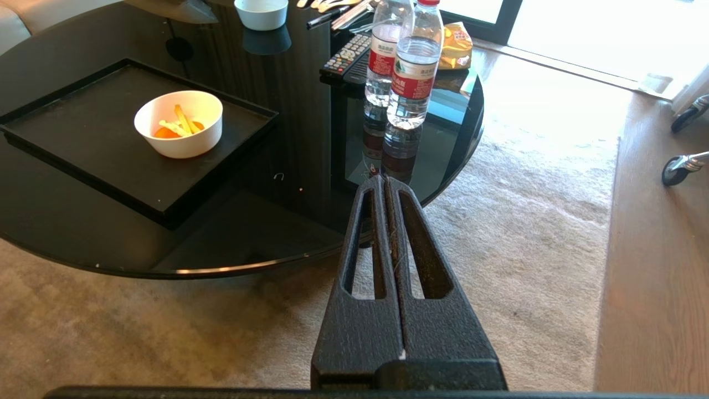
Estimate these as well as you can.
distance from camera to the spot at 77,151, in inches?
20.4 in from the camera.

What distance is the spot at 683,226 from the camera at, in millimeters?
1093 mm or so.

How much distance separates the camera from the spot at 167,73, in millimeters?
652 mm, roughly.

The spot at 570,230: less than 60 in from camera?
yes

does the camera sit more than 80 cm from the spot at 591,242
yes

